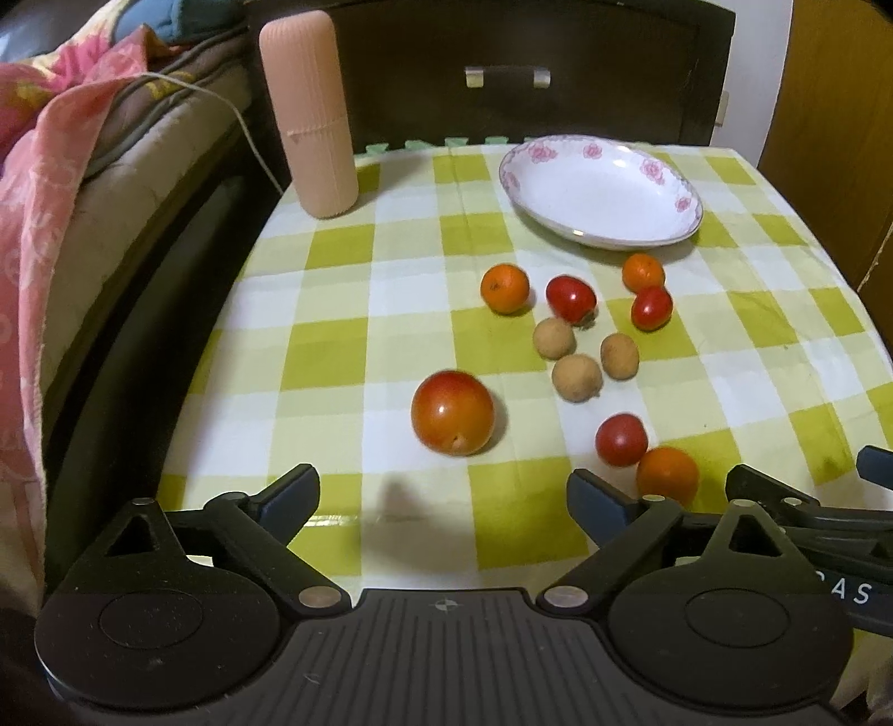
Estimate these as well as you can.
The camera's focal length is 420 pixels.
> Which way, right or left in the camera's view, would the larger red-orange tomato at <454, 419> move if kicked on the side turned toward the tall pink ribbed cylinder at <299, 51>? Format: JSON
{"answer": "right"}
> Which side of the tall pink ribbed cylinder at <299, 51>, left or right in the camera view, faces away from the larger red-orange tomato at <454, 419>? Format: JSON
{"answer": "left"}
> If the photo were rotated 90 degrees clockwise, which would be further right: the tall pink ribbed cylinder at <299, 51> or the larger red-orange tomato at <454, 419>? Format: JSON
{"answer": "the tall pink ribbed cylinder"}
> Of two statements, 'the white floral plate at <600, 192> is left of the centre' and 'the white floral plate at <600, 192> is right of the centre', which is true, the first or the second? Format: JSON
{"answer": "the second"}
